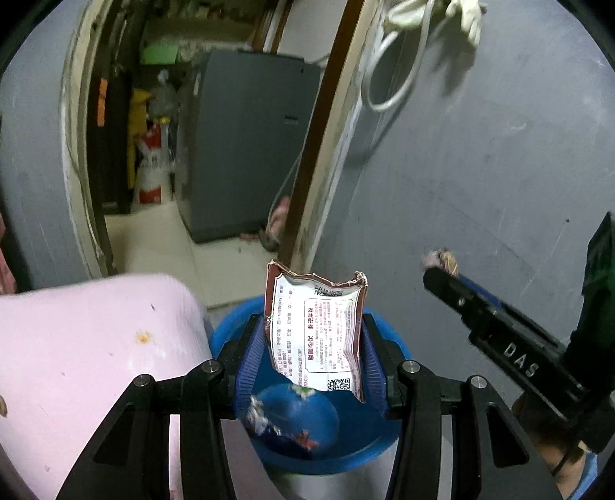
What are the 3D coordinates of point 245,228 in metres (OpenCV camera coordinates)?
(-0.298, -0.107, 1.135)

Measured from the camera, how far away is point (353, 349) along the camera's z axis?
4.13 inches

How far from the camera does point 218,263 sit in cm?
98.5

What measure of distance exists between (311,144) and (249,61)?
420 mm

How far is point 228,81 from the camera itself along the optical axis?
2.208ft

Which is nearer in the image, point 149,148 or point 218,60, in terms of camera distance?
point 218,60

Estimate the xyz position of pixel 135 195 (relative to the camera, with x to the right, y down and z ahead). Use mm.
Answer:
(-1035, -341, 1153)

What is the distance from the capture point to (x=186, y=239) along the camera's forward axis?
1059mm

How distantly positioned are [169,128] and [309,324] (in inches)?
59.70

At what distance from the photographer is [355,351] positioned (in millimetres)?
105

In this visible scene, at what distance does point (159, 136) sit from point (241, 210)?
2.377 feet

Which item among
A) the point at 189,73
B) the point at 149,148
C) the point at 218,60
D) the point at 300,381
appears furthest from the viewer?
the point at 149,148

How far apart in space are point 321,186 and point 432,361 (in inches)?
25.39

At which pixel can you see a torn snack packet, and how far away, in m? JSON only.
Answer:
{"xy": [315, 331], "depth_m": 0.108}

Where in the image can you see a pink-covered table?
(80, 347)

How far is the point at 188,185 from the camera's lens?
91.4 cm

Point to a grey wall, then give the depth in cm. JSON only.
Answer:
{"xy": [483, 171], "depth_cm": 42.7}

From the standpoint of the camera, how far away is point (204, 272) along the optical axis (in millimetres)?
924

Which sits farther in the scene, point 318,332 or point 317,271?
point 317,271

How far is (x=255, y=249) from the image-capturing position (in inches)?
44.19
